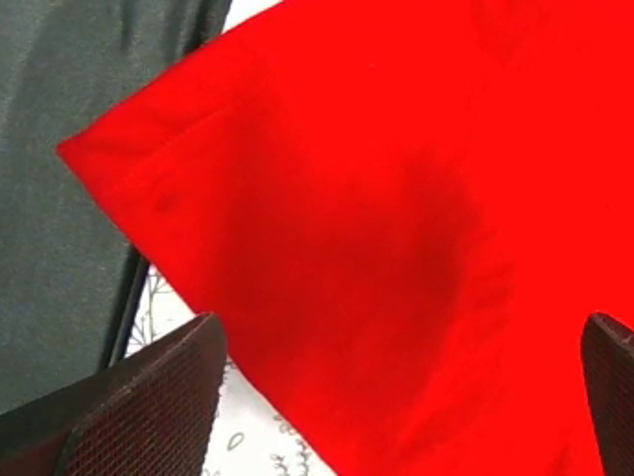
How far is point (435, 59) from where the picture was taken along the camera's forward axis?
174mm

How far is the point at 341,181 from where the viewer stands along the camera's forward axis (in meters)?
0.179

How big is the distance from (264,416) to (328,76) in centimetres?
8.8

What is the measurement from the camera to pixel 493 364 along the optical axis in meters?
0.185

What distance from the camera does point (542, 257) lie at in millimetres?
180

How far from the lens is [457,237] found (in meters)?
0.180

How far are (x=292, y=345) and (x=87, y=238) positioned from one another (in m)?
0.057

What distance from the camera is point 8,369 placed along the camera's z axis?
0.624ft

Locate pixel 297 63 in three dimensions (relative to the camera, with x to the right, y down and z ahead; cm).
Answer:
(-0.4, -4.2, 17.5)

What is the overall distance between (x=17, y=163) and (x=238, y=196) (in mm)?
54

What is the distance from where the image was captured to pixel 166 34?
0.180 meters

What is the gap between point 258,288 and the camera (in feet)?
0.599

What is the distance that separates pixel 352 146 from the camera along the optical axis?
177 mm

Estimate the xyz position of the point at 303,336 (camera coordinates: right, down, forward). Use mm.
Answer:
(-3, 25, 184)

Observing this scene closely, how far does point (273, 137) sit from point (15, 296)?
0.246 feet

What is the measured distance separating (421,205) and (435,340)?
0.035 metres

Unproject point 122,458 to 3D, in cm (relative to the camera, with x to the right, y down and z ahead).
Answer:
(-2.6, 3.0, 10.2)

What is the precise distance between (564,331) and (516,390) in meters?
0.020
